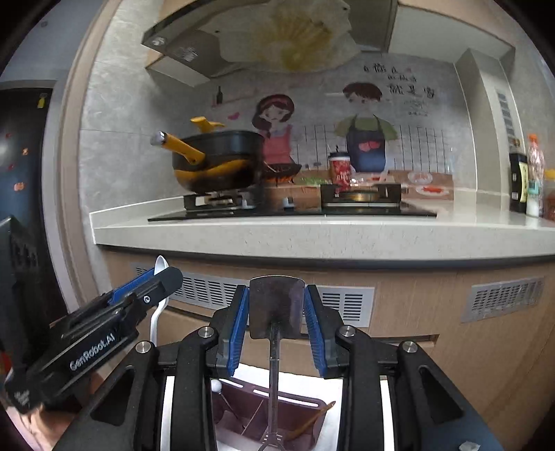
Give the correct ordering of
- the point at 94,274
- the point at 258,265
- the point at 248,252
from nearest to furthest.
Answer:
the point at 248,252, the point at 258,265, the point at 94,274

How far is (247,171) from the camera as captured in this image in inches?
23.87

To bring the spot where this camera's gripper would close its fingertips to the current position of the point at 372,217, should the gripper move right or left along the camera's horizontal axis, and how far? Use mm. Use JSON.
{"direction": "right", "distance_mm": 144}

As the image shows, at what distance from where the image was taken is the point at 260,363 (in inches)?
16.67

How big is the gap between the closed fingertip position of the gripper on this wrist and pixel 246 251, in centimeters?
21.5

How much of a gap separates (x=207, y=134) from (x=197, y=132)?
0.63 m

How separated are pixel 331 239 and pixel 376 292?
12.3 centimetres

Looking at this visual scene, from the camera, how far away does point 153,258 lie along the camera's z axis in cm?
45.7

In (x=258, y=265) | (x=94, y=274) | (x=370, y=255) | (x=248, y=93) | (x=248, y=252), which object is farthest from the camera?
(x=248, y=93)

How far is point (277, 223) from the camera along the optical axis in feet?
1.02

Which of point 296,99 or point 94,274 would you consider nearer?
point 94,274

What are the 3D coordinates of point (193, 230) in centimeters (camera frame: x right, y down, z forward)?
(-14.9, -0.8, 36.3)

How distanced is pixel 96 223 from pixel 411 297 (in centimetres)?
86.7

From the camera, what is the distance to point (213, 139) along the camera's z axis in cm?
51.5

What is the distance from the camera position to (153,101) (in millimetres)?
695

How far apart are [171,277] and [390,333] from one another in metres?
0.36

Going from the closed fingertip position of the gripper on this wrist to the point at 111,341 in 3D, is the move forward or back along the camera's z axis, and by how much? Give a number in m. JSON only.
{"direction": "back", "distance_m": 0.057}

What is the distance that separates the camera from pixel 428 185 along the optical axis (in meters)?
0.70

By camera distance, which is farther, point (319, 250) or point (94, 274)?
point (94, 274)

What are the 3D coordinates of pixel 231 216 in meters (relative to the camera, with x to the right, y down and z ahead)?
(-0.086, -0.036, 0.403)

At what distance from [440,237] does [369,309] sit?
0.17m

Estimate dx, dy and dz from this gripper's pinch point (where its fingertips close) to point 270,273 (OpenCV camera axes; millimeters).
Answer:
(-11, 29, 231)

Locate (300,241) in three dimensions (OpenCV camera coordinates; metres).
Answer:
(0.035, 0.009, 0.306)

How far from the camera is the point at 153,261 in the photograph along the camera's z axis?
46.0 centimetres

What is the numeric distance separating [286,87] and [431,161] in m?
0.70

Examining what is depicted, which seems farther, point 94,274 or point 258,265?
point 94,274

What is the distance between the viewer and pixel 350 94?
28.00 inches
